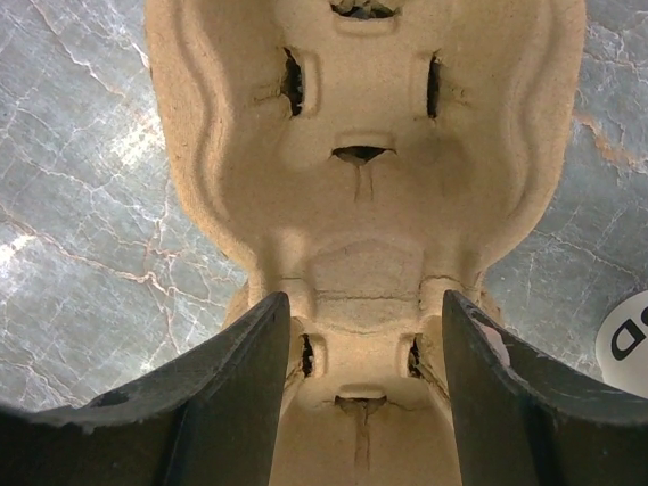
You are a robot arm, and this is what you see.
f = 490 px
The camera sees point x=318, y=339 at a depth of 20.1 cm.
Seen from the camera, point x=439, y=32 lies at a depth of 15.2 cm.
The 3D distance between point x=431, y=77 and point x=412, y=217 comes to 4.9 cm.
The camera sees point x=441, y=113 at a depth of 16.0 cm.
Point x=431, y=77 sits 16.1 cm from the camera.
